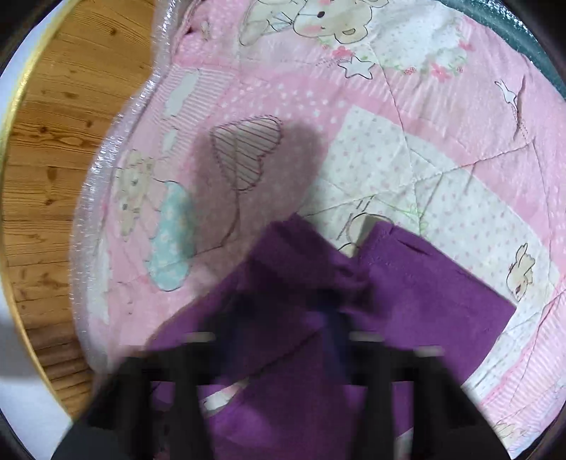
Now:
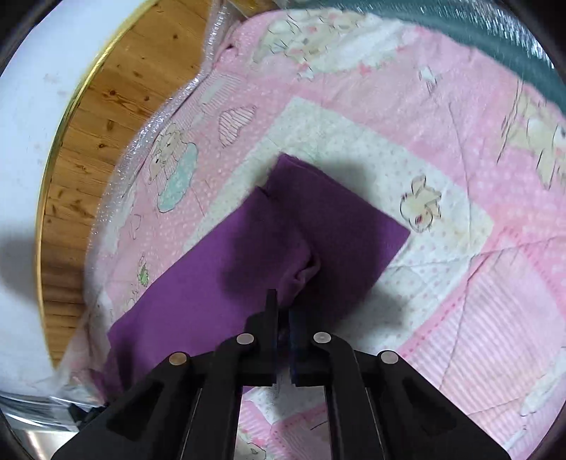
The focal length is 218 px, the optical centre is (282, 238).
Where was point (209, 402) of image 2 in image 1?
on the gripper
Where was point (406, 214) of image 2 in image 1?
[511, 287]
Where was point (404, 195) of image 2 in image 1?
[510, 267]
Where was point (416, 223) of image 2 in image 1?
[516, 293]
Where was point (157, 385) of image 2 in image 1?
on the gripper
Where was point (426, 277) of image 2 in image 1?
[515, 336]
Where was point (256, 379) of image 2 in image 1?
on the gripper
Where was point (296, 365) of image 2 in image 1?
on the gripper
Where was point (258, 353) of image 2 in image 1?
on the gripper
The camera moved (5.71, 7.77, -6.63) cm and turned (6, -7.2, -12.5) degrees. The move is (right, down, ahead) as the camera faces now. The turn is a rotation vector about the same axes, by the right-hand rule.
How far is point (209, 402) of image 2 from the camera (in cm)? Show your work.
Same point in image 1: it moves with the camera, so can't triangulate
Depth ≈ 4.6 cm
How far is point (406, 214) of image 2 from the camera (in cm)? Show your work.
Same point in image 1: (511, 287)
Lens distortion: too large to triangulate
Depth ≈ 11.4 cm
